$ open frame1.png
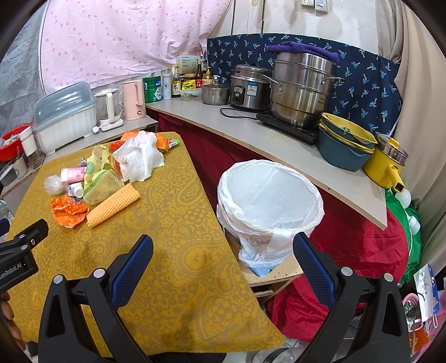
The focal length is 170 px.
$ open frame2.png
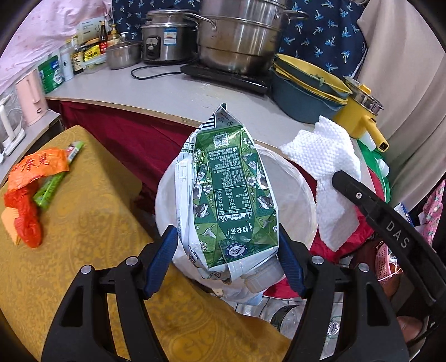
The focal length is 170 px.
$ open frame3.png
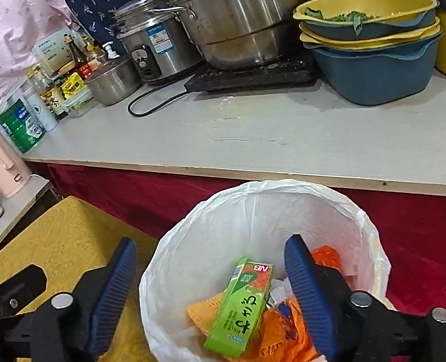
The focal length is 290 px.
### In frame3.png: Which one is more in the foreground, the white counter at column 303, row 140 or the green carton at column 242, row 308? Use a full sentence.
Of the white counter at column 303, row 140 and the green carton at column 242, row 308, the camera is closer to the green carton.

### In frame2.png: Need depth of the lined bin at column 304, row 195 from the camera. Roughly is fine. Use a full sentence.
From where the picture was taken, the lined bin at column 304, row 195 is about 28 centimetres away.

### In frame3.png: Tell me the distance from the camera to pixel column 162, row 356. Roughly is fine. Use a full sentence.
The camera is separated from pixel column 162, row 356 by 23 centimetres.

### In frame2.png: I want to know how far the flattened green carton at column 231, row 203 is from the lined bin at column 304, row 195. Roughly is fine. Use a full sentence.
The vector from the flattened green carton at column 231, row 203 to the lined bin at column 304, row 195 has a length of 21 centimetres.

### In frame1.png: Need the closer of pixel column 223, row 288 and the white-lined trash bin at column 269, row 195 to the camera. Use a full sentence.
Weighing pixel column 223, row 288 against the white-lined trash bin at column 269, row 195 for camera distance, the nearer is pixel column 223, row 288.

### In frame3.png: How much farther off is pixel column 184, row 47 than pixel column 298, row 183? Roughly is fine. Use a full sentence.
Pixel column 184, row 47 is farther from the camera than pixel column 298, row 183 by 39 centimetres.

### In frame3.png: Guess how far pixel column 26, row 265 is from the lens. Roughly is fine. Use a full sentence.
From the lens, pixel column 26, row 265 is about 45 centimetres away.

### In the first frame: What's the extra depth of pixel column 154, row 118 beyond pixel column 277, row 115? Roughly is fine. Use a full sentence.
Along the optical axis, pixel column 154, row 118 lies beyond pixel column 277, row 115 by 29 centimetres.

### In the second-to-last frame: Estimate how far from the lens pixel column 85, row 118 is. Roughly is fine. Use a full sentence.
Pixel column 85, row 118 appears at a camera distance of 53 centimetres.

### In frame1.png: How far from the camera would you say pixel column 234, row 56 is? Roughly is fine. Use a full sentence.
Along the camera's viewing axis, pixel column 234, row 56 is 99 centimetres out.

